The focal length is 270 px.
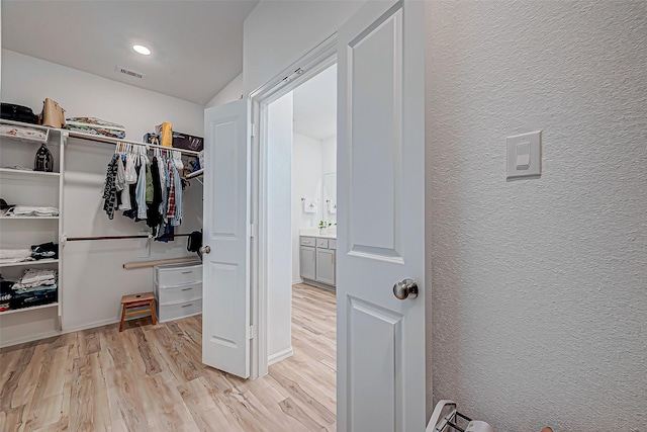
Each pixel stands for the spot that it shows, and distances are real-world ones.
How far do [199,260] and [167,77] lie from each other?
214cm

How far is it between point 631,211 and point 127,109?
402 cm

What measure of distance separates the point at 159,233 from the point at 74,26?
188cm

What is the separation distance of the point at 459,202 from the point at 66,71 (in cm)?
385

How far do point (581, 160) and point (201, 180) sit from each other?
10.8ft

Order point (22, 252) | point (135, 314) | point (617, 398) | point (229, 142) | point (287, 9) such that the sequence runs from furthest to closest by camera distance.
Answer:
point (135, 314) > point (22, 252) > point (229, 142) > point (287, 9) > point (617, 398)

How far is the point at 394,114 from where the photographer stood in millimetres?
903

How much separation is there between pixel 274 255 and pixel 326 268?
2.14m

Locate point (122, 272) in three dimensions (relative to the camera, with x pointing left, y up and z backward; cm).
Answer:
(227, -64, -302)

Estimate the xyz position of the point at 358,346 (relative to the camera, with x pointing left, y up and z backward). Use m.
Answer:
(-0.14, -0.51, -1.05)

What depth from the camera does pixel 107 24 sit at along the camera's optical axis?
2141mm

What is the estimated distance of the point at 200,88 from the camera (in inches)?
126

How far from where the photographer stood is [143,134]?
316 cm

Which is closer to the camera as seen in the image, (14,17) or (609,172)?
(609,172)

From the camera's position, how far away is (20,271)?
2.44 metres

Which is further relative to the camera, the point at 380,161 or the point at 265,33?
the point at 265,33

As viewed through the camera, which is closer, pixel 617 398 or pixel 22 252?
pixel 617 398

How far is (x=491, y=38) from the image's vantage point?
81cm

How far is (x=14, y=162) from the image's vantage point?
7.98 feet

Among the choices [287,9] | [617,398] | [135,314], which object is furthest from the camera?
[135,314]

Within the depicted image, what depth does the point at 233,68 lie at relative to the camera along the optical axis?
110 inches

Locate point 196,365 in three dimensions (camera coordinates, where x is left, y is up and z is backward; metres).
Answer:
(0.98, -1.16, -2.06)

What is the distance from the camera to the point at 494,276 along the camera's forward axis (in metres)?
0.80
